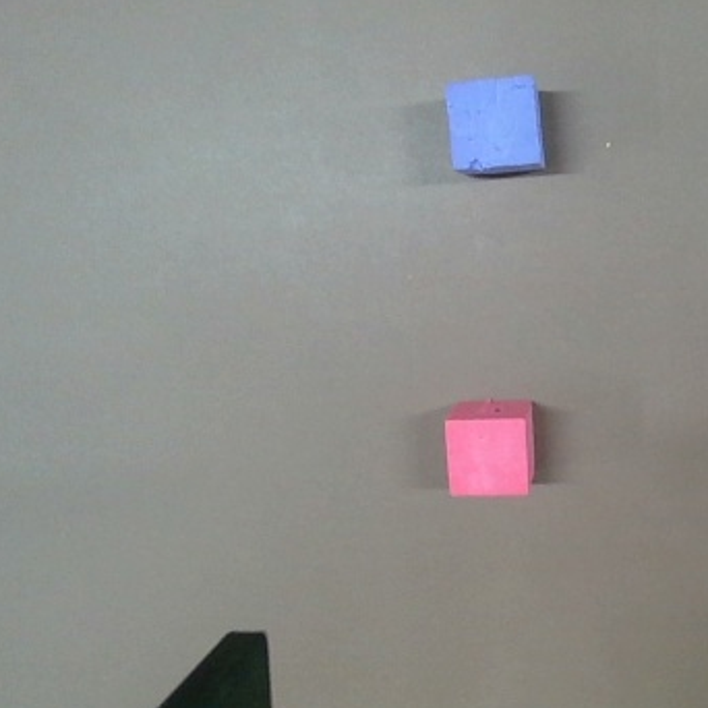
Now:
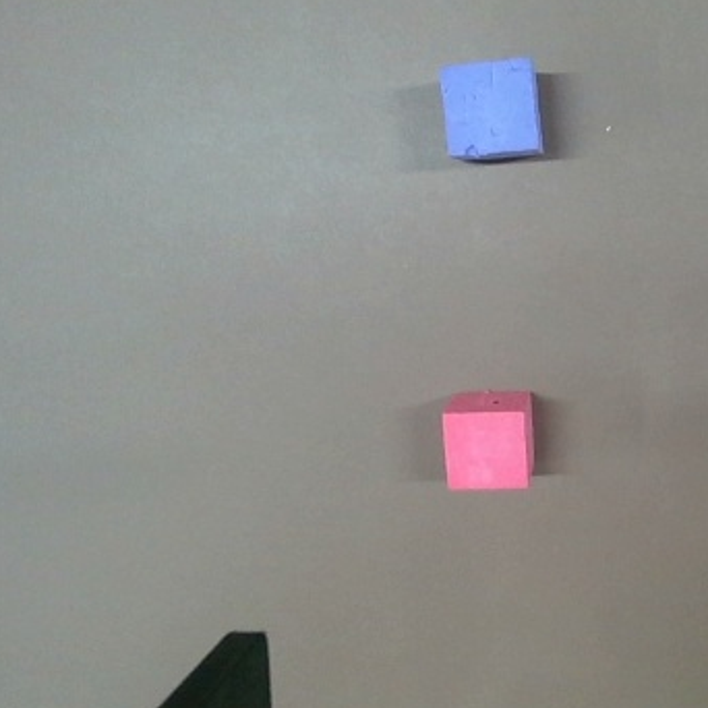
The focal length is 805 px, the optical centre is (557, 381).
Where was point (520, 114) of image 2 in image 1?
[523, 130]
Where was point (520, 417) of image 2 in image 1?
[521, 424]
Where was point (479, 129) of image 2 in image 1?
[483, 144]
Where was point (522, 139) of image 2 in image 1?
[525, 154]
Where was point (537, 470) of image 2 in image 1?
[537, 478]
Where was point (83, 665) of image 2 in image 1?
[87, 672]
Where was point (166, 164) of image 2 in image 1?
[179, 178]
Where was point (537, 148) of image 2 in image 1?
[539, 163]
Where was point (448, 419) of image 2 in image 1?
[450, 426]
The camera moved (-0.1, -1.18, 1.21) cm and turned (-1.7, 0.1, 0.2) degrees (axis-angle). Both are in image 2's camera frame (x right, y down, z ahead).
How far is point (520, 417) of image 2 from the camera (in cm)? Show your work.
In image 1: (521, 424)
Lens distortion: small
With the camera's turn undone = (521, 424) rotated by (1.7, -0.1, -0.2) degrees = (520, 400)
Disparity in y = 400 - 417 = -17 px
Pixels from centre = 400 - 381 = 19 px
Depth = (focal length × move down - pixels from centre × move ahead) / disparity = (805 × (-1.18) - 19 × 1.21) / (-17) = (-949.9 - 22.99) / (-17) = -972.89 / (-17) = 57.2 cm
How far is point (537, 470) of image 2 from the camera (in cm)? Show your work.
In image 1: (537, 478)
Lens distortion: small
With the camera's turn undone = (537, 478) rotated by (1.7, -0.1, -0.2) degrees = (536, 454)
Disparity in y = 454 - 470 = -16 px
Pixels from centre = 454 - 381 = 73 px
Depth = (focal length × move down - pixels from centre × move ahead) / disparity = (805 × (-1.18) - 73 × 1.21) / (-16) = (-949.9 - 88.33) / (-16) = -1038.23 / (-16) = 64.9 cm
